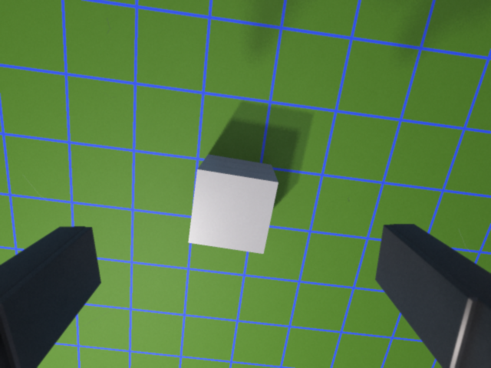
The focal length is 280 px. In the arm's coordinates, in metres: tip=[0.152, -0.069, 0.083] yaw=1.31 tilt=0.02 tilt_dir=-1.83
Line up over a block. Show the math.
Block: at (232, 204)
Going straight down, the gripper lands at: (243, 159)
Error right in the image ≈ -0.007 m
Error up in the image ≈ -0.020 m
Image right, in the arm's axes = (cos(yaw), sin(yaw)) = (cos(1.31), sin(1.31)) = (0.258, 0.966)
Image up, in the arm's axes = (-sin(yaw), cos(yaw)) = (-0.966, 0.258)
Move = error right · image right + error up · image up = -0.007 · (0.258, 0.966) + (-0.020) · (-0.966, 0.258) = (0.018, -0.012) m
Goal = tip + move = (0.152, -0.069) + (0.018, -0.012) = (0.170, -0.081) m
Distance to move = √(0.018² + (-0.012)²) = 0.022 m
Lined up already (within 0.02 m)? 0.022 ≥ 0.02, so no
